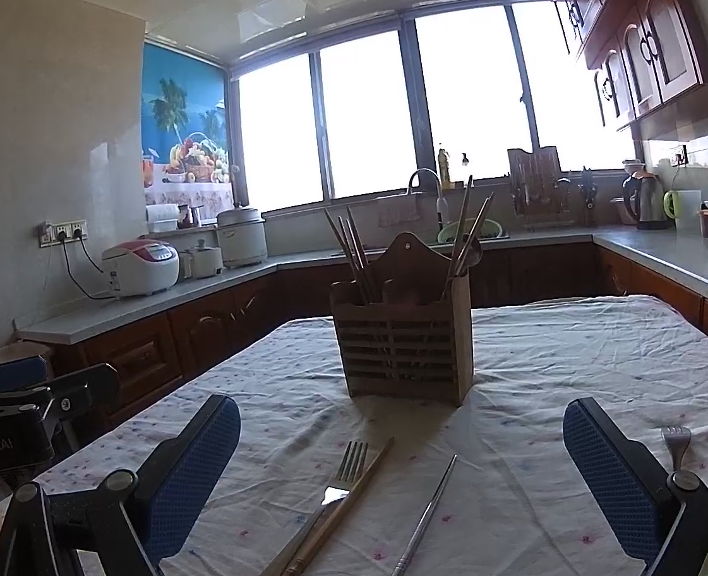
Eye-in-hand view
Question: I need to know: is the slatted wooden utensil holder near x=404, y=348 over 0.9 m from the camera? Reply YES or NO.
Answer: NO

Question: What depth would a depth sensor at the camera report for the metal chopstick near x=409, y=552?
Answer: 0.21 m

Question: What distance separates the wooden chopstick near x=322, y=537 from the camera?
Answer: 0.23 m

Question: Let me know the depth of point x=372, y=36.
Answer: 2.20 m

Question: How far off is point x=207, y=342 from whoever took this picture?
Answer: 1.41 m

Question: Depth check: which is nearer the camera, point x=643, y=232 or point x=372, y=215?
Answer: point x=643, y=232

